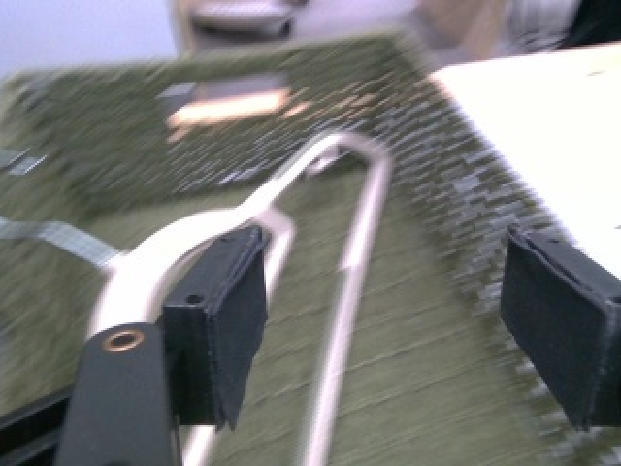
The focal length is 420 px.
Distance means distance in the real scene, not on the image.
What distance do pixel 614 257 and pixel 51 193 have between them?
1.365ft

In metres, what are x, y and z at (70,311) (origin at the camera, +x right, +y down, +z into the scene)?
(-0.154, 0.051, 0.283)

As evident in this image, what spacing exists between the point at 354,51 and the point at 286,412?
25.1 cm

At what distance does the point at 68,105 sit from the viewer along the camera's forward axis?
28.3cm

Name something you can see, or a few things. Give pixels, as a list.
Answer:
- hanger (356,253)

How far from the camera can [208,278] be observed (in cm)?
8.0

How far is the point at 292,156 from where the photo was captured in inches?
14.25

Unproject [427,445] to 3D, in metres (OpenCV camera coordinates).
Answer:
(0.067, 0.121, 0.234)

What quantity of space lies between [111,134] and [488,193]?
0.835 feet

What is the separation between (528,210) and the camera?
0.662 feet

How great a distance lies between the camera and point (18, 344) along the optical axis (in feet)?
0.687

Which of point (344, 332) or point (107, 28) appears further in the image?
point (107, 28)

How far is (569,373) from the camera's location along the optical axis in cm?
7.4

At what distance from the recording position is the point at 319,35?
72.81 inches

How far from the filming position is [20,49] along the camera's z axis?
3.766 ft

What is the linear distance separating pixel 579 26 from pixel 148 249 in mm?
1668

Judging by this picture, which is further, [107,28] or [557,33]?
[557,33]

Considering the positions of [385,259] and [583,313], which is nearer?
[583,313]
